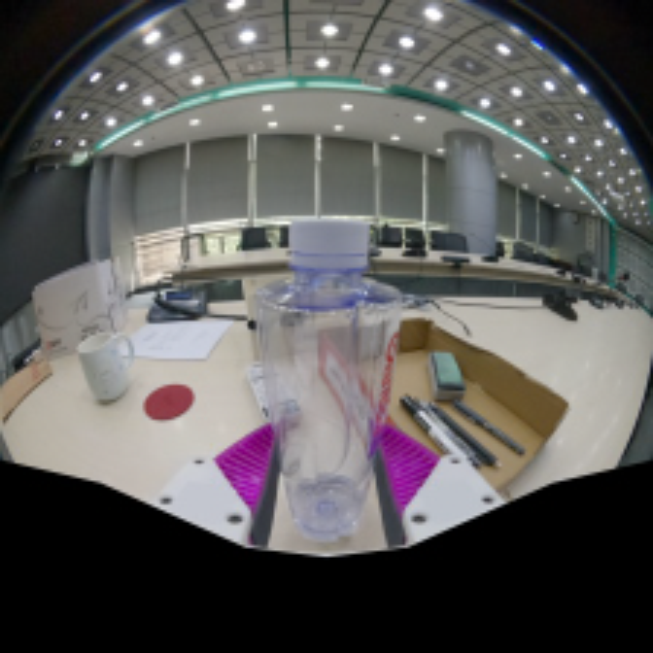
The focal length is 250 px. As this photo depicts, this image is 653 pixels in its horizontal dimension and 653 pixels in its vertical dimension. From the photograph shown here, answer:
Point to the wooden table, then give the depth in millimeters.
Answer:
(176, 409), 311 millimeters

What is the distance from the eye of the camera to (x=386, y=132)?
391.3 centimetres

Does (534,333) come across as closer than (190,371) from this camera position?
No

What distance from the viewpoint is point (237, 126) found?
337.0cm

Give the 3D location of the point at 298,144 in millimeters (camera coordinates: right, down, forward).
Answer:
(-613, -3784, 4312)

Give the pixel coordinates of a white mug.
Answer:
[106, 365]

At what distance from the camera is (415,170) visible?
510.4 cm

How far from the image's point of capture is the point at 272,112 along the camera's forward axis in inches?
116.94

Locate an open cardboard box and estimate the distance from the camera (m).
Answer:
(491, 395), 0.335 m

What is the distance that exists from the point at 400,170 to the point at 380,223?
1.473 meters

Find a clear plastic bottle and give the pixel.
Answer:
[316,395]

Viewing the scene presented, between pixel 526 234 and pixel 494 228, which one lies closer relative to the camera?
pixel 494 228

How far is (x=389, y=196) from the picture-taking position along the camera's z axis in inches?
206.22

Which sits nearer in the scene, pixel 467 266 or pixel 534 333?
pixel 534 333

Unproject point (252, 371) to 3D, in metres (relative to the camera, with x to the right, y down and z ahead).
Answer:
(-0.117, 0.071, 0.376)

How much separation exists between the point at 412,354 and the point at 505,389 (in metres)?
0.202

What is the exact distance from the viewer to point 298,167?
178.24 inches

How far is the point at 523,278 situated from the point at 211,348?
9.123ft

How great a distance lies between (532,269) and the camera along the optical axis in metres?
2.123

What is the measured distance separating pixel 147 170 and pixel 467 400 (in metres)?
6.103

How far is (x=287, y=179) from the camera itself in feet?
14.989
